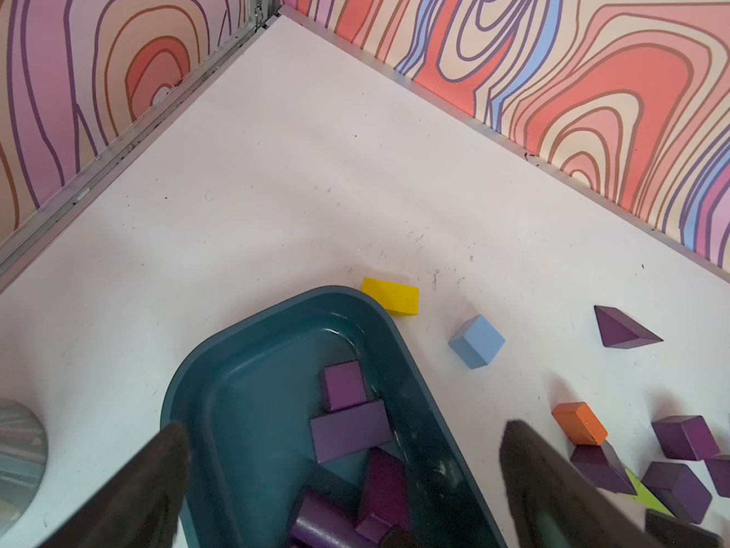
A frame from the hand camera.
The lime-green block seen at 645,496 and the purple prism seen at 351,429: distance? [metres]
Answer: About 0.258m apart.
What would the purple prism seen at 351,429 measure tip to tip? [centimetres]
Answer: It's 6.1cm long.
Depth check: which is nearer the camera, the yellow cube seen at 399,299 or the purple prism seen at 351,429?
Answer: The purple prism is closer.
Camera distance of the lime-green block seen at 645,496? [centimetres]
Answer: Maybe 31.1cm.
